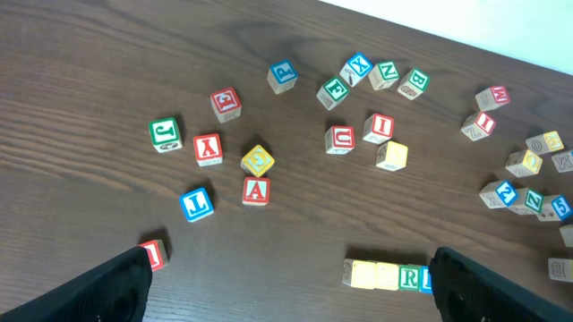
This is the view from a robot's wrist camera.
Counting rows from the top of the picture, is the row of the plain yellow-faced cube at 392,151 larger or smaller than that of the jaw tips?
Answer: The row number is smaller for the plain yellow-faced cube at 392,151.
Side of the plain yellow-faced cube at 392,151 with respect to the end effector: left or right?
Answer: Easy: right.
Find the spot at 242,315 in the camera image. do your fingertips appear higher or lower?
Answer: In the camera image, the fingertips appear higher than the spot at 242,315.
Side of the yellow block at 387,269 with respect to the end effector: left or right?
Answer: Easy: right.
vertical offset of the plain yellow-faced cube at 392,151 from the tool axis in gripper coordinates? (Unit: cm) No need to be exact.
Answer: You'd move 9 centimeters down.
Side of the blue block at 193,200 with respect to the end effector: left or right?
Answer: Easy: left.
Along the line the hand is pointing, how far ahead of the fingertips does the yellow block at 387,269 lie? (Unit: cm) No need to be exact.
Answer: 19 centimeters ahead.
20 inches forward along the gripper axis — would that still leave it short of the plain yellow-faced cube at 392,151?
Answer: No.
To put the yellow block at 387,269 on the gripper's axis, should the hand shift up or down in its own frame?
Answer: The gripper should go down.
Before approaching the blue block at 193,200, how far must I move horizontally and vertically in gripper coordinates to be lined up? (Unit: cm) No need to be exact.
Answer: Move the gripper 11 centimeters left and 11 centimeters down.
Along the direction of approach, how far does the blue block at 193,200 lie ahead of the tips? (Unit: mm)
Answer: The blue block at 193,200 is 205 millimeters ahead.
